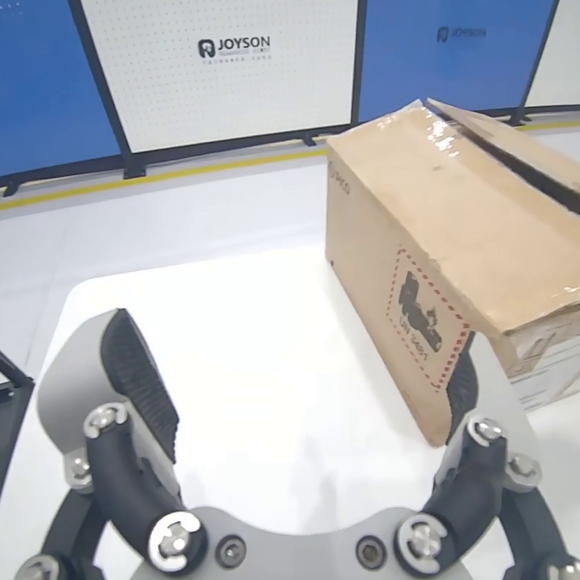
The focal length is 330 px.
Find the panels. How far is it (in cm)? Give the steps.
Position in the image: (210, 86)
Endpoints: (90, 61), (359, 61)
Apparent size = 359 - 90 = 269 px
Physical size ~ 150.1 cm
Distance from the camera = focal length * physical size / apparent size = 330 * 150.1 / 269 = 184.1 cm
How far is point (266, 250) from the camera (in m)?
1.51
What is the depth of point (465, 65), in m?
2.17
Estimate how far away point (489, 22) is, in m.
2.01
